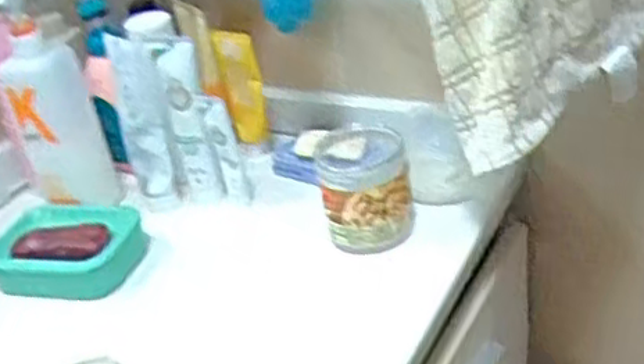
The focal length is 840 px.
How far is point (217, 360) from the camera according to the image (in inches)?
33.18

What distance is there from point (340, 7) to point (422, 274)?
0.949 feet

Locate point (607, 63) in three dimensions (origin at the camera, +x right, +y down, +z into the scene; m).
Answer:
(0.220, -0.091, 0.637)

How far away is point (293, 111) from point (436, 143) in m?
0.175

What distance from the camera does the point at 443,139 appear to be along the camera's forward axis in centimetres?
85.0

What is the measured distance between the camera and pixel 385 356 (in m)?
0.846

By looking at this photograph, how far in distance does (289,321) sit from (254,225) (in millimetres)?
101

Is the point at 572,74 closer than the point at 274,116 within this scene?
Yes

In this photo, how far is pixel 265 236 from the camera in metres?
0.847

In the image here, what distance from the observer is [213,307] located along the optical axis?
2.770ft

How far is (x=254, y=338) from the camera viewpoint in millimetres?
846

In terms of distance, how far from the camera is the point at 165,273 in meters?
0.840

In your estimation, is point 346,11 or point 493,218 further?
point 346,11

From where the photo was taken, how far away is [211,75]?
0.903m

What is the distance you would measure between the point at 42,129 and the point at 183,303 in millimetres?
217

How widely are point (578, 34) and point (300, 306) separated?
1.280ft

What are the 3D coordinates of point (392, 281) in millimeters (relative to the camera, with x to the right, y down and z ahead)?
(70, 99, 841)

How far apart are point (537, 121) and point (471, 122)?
54 millimetres

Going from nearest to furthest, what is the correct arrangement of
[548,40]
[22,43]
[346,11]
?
[548,40], [22,43], [346,11]

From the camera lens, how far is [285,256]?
848 millimetres

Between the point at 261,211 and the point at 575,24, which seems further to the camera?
the point at 261,211

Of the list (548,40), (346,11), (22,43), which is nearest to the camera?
(548,40)

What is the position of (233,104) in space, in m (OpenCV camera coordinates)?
(-0.096, -0.084, 0.925)
